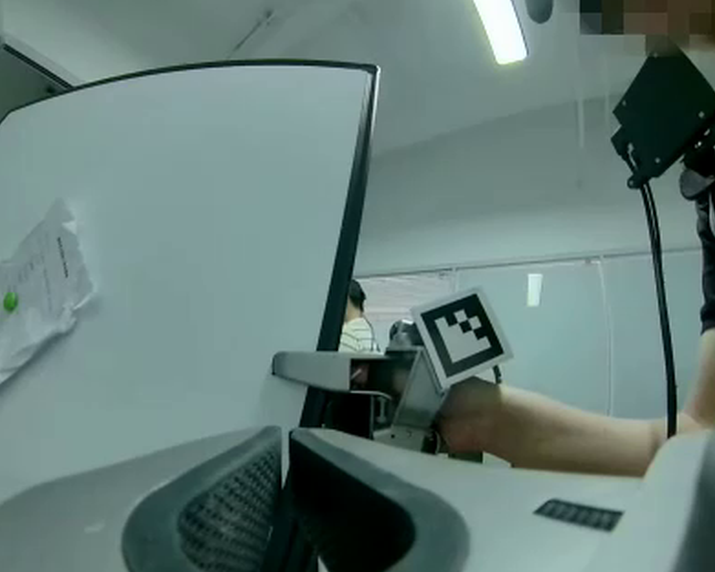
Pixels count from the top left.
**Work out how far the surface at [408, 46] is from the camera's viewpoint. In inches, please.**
I'd estimate 73.0 in.

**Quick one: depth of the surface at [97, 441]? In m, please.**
The camera is 0.173 m from the surface at [97, 441].

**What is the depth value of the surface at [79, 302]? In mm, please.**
Somewhere near 211 mm.

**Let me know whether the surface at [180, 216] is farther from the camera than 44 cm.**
Nope.

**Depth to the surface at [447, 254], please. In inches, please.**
97.5 in, roughly.

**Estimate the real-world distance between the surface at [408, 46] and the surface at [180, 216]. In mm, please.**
About 2505 mm.

